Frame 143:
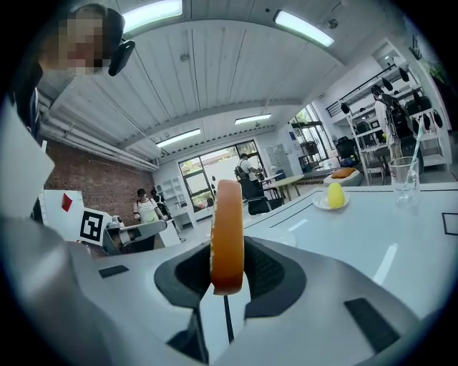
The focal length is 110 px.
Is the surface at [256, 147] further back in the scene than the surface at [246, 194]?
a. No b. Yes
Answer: b
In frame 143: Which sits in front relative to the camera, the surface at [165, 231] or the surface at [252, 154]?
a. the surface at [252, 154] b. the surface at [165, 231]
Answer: b
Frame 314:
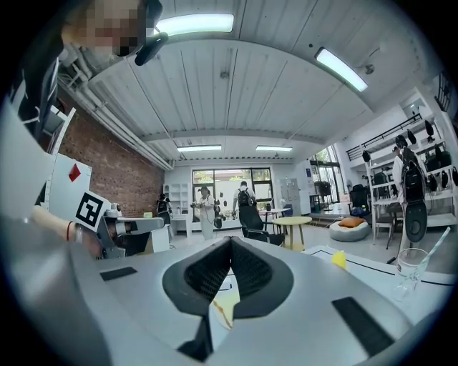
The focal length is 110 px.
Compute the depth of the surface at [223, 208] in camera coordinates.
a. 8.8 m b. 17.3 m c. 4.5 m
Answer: c
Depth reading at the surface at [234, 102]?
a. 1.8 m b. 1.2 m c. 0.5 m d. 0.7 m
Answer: a
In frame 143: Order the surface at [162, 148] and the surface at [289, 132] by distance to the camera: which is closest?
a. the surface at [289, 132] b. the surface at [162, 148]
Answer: b
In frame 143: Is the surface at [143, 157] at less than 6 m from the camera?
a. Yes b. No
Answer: a
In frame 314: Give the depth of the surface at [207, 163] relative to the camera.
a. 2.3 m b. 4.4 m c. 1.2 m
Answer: b
